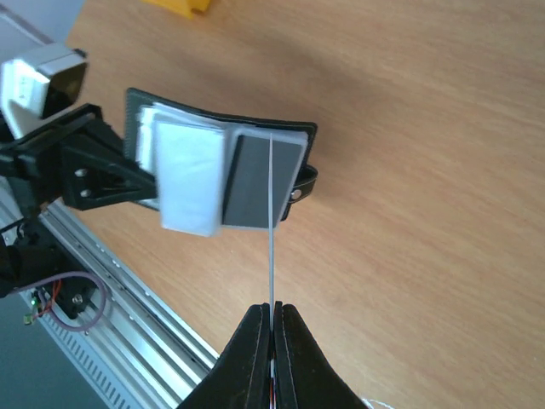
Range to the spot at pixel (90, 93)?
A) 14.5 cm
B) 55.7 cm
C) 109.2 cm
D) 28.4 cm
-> B
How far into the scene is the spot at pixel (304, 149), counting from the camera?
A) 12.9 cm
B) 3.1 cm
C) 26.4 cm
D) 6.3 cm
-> C
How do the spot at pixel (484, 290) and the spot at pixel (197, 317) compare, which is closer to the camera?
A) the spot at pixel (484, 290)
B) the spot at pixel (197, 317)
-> A
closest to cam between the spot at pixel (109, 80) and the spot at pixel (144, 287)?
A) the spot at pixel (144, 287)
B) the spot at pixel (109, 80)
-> A
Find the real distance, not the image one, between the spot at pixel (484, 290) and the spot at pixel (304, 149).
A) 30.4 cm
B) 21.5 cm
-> B
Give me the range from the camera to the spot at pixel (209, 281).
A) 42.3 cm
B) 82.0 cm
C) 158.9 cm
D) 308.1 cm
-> A
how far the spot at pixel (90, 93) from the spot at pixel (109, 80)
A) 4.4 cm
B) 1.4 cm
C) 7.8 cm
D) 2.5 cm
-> A
